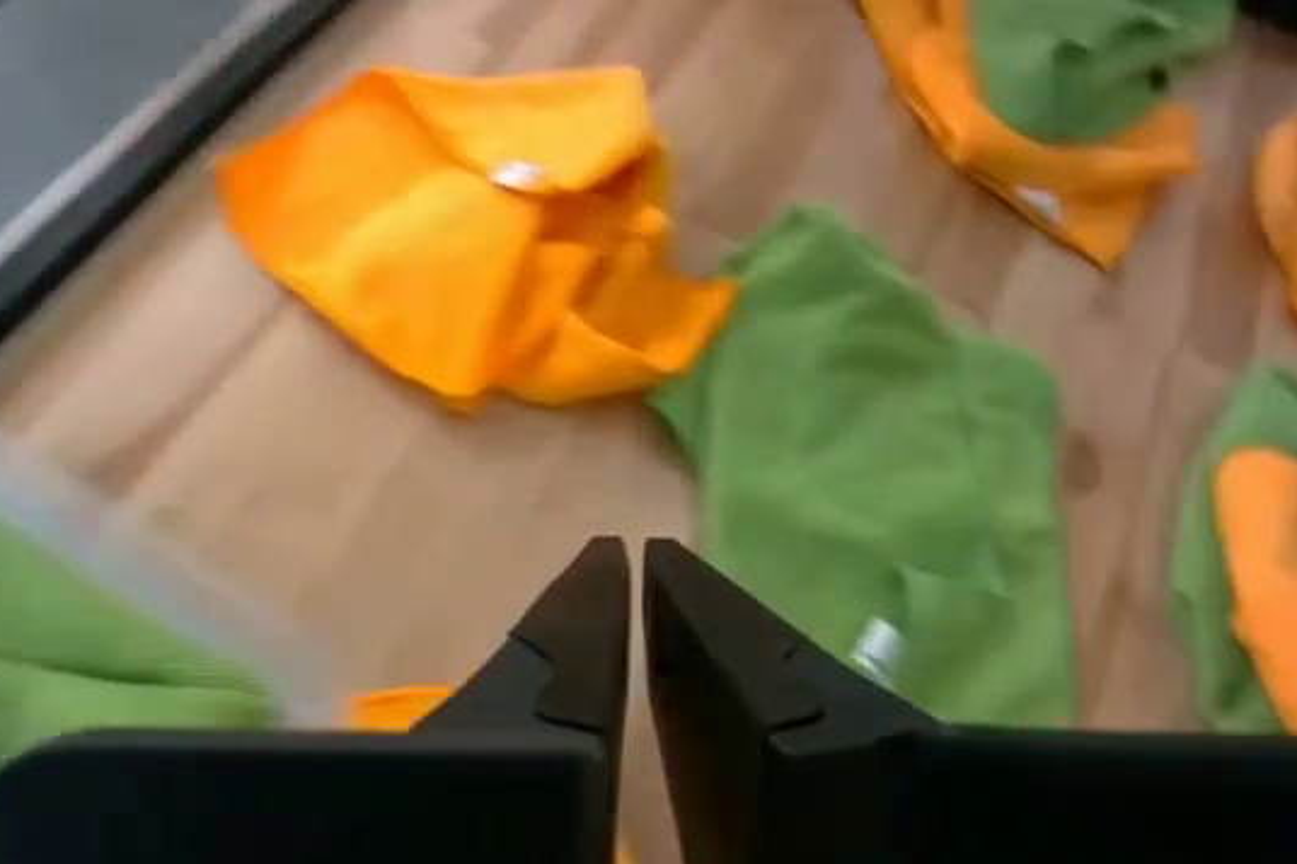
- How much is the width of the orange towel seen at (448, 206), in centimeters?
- About 21.0 cm across.
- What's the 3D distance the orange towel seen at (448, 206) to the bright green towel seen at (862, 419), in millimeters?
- That's roughly 221 mm.
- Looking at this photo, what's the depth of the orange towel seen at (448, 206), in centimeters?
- 38.0 cm, roughly.
